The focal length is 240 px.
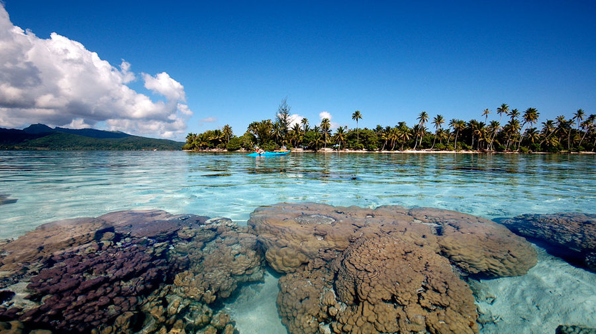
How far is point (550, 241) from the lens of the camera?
4441mm

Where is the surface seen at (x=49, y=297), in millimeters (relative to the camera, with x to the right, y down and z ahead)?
(-2743, 1439, 2686)

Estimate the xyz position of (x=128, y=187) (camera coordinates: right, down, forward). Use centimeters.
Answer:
(-695, 85, 994)

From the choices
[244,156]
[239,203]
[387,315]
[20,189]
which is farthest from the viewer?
[244,156]

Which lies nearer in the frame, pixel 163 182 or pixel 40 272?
pixel 40 272

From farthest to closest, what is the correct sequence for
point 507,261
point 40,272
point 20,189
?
1. point 20,189
2. point 507,261
3. point 40,272

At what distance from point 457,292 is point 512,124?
326ft

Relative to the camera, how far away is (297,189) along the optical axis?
9.76m

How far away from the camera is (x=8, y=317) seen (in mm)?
2365

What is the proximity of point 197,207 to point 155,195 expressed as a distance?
2549 mm

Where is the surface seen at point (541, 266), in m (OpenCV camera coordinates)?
(3.75, 1.54, 3.74)

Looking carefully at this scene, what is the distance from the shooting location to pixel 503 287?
333 cm

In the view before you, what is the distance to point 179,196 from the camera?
8.34 m

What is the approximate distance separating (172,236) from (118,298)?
1.82 m

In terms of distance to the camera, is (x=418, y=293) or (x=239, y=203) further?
(x=239, y=203)

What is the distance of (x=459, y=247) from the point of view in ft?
13.1

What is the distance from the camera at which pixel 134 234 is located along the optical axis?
14.9 ft

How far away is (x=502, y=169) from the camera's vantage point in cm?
1920

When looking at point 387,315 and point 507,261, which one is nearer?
point 387,315

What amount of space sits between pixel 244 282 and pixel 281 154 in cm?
4145

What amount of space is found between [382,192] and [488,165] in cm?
2246

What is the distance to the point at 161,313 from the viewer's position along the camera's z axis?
2707 millimetres

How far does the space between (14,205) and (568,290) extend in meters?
11.9
